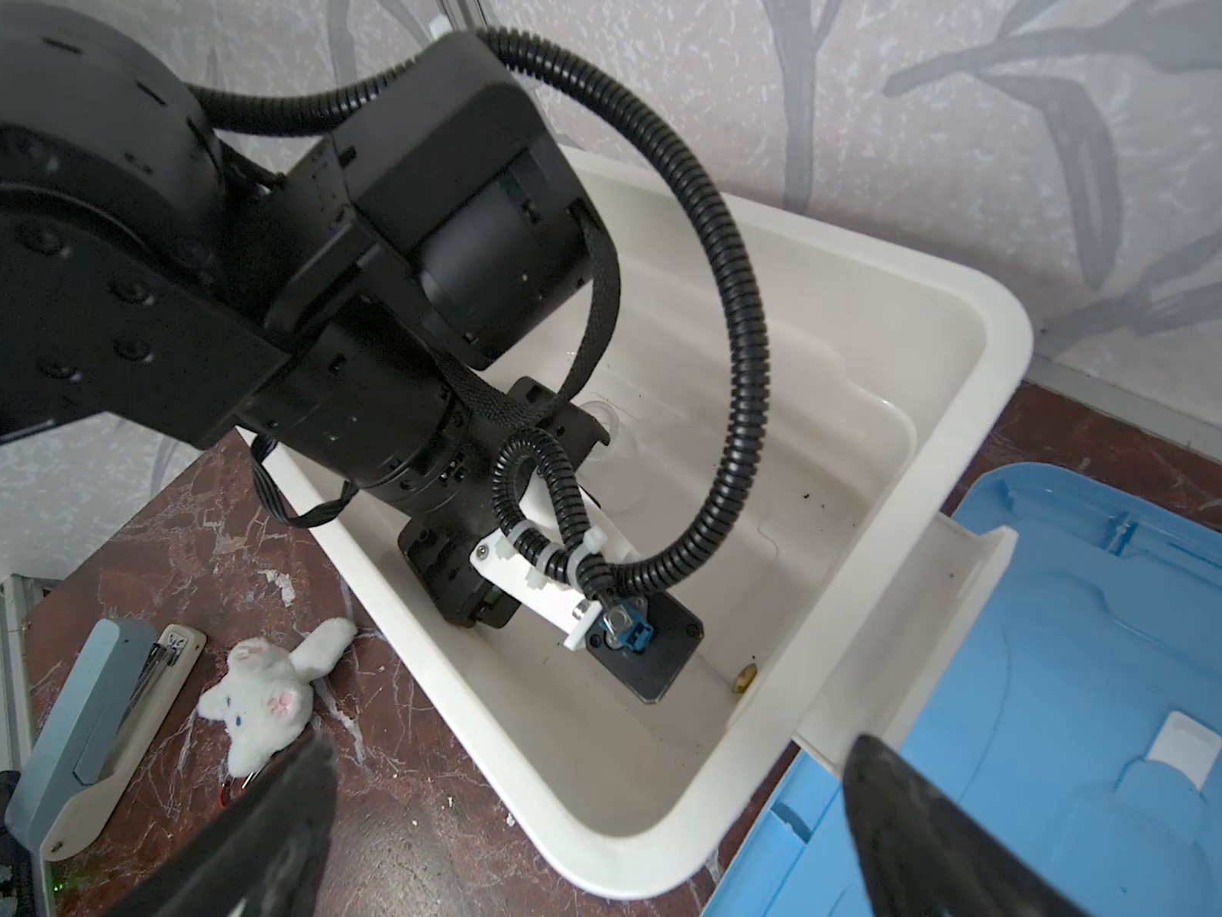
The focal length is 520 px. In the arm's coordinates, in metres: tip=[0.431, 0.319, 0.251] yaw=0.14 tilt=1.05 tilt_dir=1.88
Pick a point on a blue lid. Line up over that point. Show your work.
Blue lid: at (1139, 622)
Where the gripper would land: (697, 789)
Error right in the image ≈ 0.232 m
Error up in the image ≈ 0.064 m
Image right, in the arm's axes = (cos(yaw), sin(yaw)) = (cos(0.14), sin(0.14)) = (0.990, 0.140)
Image up, in the arm's axes = (-sin(yaw), cos(yaw)) = (-0.140, 0.990)
Move = error right · image right + error up · image up = 0.232 · (0.990, 0.140) + 0.064 · (-0.140, 0.990) = (0.221, 0.096) m
New position = tip + move = (0.431, 0.319) + (0.221, 0.096) = (0.652, 0.415) m
Length of the move = √(0.221² + 0.096²) = 0.241 m
Lined up before moving (within 0.02 m)? 0.241 ≥ 0.02, so no
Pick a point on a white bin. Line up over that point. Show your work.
White bin: at (900, 338)
Where the gripper would land: (697, 789)
Error right in the image ≈ 0.118 m
Error up in the image ≈ 0.149 m
Image right, in the arm's axes = (cos(yaw), sin(yaw)) = (cos(0.14), sin(0.14)) = (0.990, 0.140)
Image up, in the arm's axes = (-sin(yaw), cos(yaw)) = (-0.140, 0.990)
Move = error right · image right + error up · image up = 0.118 · (0.990, 0.140) + 0.149 · (-0.140, 0.990) = (0.096, 0.164) m
New position = tip + move = (0.431, 0.319) + (0.096, 0.164) = (0.527, 0.483) m
Length of the move = √(0.096² + 0.164²) = 0.190 m
Lined up before moving (within 0.02 m)? 0.190 ≥ 0.02, so no
